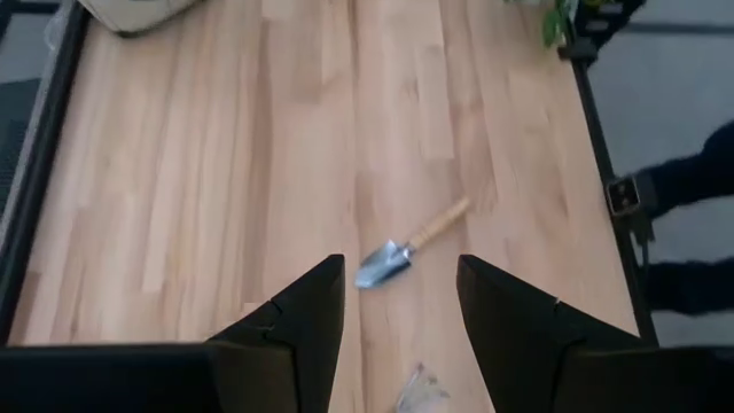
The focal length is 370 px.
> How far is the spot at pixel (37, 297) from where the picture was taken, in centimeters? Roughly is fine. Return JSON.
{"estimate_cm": 42}
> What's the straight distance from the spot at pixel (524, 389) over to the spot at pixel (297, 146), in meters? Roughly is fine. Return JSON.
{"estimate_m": 0.46}
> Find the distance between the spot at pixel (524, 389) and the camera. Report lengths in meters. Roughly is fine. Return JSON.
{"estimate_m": 0.07}
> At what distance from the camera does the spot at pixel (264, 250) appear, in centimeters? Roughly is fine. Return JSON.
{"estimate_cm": 45}
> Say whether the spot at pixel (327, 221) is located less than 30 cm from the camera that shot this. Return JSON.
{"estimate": false}
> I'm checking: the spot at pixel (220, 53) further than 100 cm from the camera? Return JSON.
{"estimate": false}
